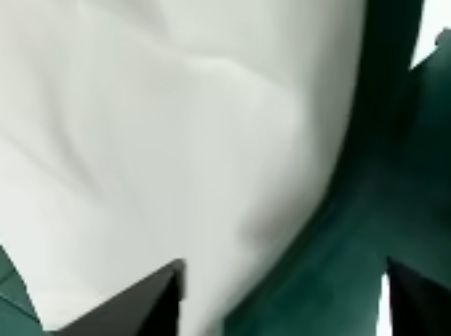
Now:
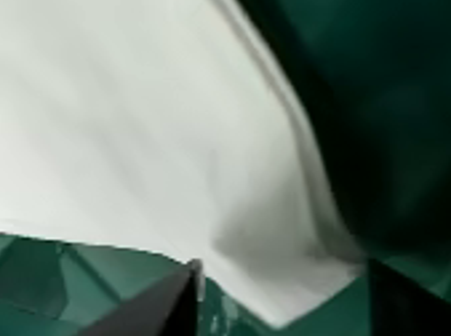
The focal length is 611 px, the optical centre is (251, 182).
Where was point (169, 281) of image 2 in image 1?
on the gripper
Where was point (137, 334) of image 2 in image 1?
on the gripper
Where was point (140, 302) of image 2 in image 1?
on the gripper
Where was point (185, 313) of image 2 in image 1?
on the gripper
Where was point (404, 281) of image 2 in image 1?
on the gripper
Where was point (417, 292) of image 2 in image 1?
on the gripper
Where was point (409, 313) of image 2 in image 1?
on the gripper
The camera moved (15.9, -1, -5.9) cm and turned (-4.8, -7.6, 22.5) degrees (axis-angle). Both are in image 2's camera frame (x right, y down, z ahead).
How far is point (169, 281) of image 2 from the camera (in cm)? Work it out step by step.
Same point in image 1: it moves with the camera, so can't triangulate
Depth ≈ 15.1 cm
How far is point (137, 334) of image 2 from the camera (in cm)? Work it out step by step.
Same point in image 1: it moves with the camera, so can't triangulate
Depth ≈ 12.0 cm
